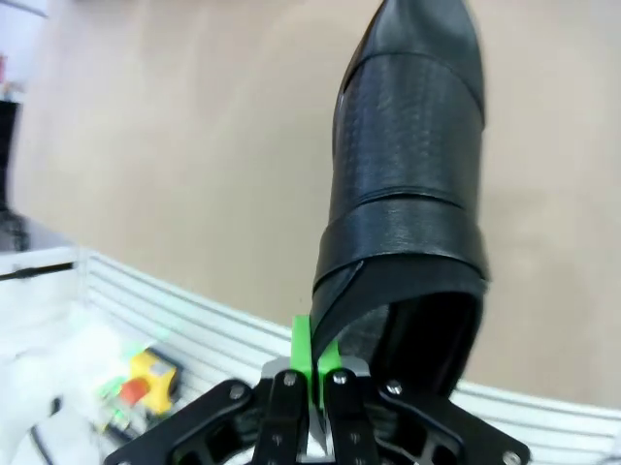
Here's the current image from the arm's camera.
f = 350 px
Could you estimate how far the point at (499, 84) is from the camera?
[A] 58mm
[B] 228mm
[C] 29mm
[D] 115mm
B
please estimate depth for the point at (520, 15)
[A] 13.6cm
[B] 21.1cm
B
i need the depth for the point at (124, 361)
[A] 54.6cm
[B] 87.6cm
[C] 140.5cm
A
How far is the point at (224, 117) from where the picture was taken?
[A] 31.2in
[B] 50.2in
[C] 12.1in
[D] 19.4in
C
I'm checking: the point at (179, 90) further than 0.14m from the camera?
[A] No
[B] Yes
B
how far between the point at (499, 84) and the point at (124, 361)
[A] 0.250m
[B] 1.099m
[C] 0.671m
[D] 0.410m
C
